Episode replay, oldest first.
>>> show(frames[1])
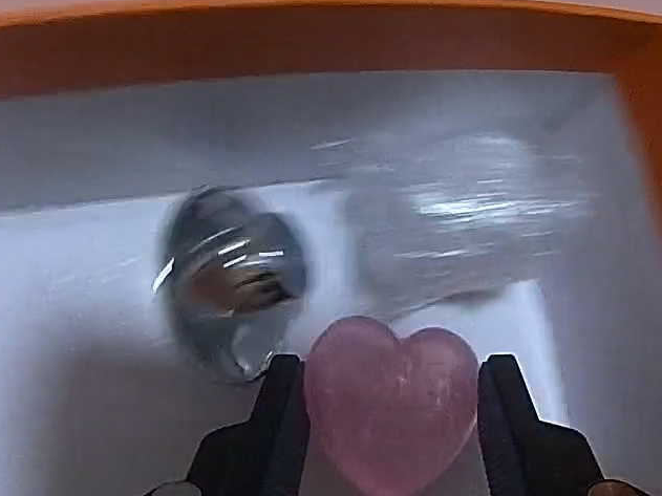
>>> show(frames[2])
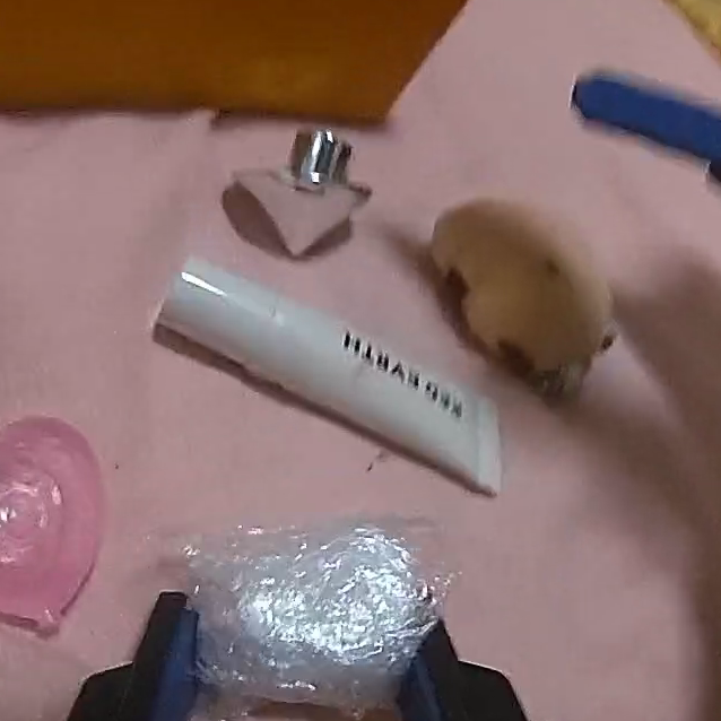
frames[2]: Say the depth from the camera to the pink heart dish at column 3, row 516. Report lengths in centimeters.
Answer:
11.4 centimetres
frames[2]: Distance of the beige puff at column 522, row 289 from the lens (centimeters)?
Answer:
17.4 centimetres
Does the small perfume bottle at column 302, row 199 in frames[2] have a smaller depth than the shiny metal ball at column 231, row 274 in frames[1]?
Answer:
no
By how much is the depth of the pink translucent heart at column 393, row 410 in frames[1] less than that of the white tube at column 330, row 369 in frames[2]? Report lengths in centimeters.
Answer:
3.0 centimetres
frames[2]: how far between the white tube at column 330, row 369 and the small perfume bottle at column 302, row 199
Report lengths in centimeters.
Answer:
4.7 centimetres
